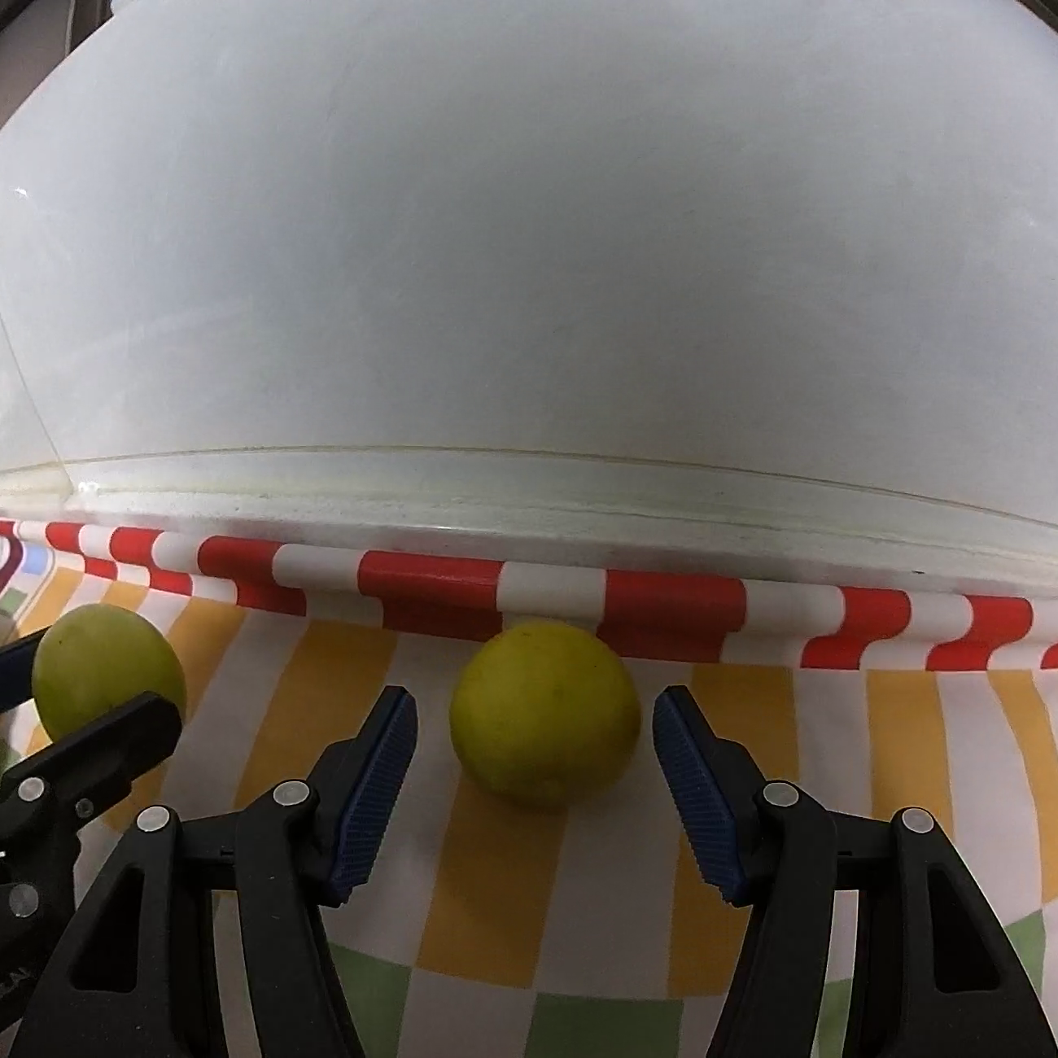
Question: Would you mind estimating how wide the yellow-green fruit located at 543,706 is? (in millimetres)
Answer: My estimate is 46 mm.

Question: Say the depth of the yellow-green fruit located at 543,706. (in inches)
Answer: It's about 4.3 in away.

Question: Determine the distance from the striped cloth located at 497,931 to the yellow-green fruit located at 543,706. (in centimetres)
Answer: They're about 6.6 cm apart.

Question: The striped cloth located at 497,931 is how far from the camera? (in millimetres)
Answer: It's roughly 106 mm from the lens.

